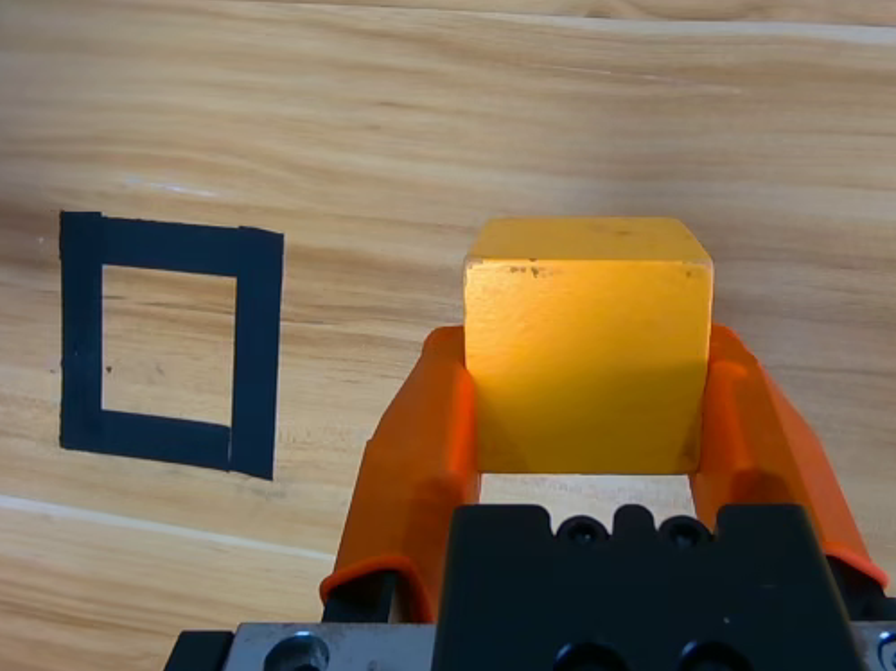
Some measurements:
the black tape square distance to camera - 291 millimeters.
